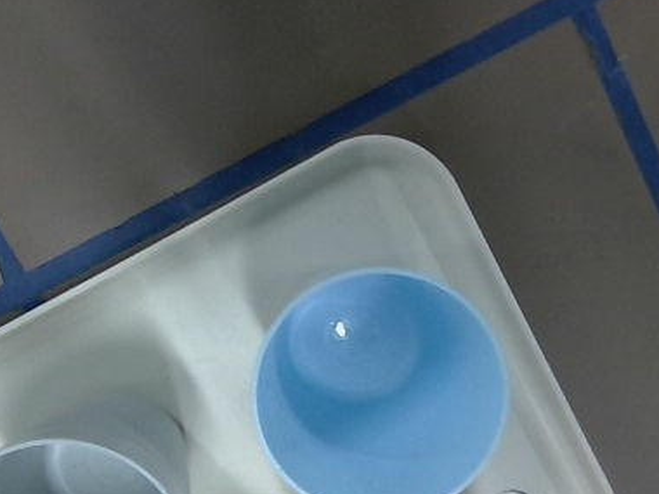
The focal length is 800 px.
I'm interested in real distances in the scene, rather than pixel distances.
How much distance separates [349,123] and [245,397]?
11.6 centimetres

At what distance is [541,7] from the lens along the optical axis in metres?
0.313

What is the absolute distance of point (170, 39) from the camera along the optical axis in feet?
1.000

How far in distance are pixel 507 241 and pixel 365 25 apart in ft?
0.332

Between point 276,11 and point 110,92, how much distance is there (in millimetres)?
70

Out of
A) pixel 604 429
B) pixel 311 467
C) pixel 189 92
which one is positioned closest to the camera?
pixel 311 467

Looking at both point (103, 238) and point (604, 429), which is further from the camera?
point (604, 429)

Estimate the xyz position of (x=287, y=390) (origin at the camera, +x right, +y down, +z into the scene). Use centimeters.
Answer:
(-1.5, 5.2, 28.5)

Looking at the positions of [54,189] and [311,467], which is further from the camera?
[54,189]

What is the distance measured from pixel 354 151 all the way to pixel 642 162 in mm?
116

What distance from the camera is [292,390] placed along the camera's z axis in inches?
11.48

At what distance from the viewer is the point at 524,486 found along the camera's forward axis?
33.1cm

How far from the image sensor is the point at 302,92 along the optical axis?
0.310 metres

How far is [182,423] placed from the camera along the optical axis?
0.318 metres

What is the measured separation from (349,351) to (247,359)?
41 mm

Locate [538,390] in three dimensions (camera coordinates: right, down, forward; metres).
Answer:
(0.085, 0.059, 0.326)

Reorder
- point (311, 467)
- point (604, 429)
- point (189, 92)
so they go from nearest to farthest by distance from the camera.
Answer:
1. point (311, 467)
2. point (189, 92)
3. point (604, 429)

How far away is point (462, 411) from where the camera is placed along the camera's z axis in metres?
0.265

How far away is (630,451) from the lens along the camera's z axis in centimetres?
33.5

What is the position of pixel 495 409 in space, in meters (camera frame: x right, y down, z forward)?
(0.050, 0.050, 0.242)

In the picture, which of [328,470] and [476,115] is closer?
[328,470]

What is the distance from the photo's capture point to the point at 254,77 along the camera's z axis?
0.308 m

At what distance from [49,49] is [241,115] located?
0.074 metres
